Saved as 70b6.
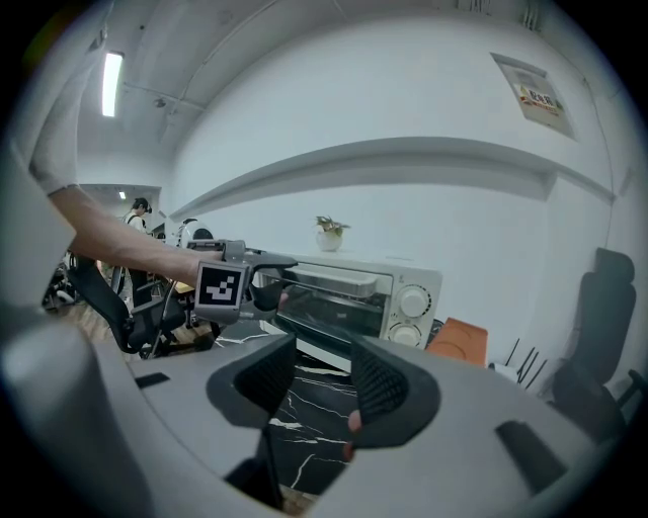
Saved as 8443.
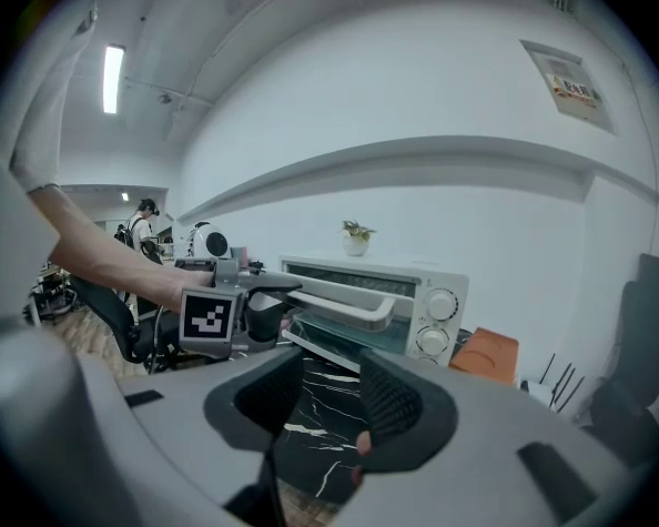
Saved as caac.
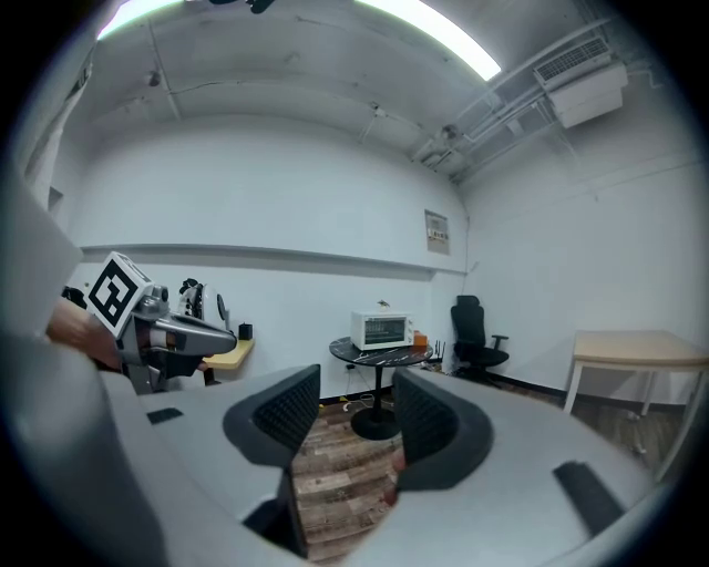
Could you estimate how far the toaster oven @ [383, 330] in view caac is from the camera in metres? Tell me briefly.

I'd estimate 1.138 m.

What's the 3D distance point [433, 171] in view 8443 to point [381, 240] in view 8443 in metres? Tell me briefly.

Around 0.419 m, point to point.

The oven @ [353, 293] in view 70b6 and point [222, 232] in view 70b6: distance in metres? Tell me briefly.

I get 1.689 m.

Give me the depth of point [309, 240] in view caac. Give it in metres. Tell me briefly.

It's roughly 1.368 m from the lens.

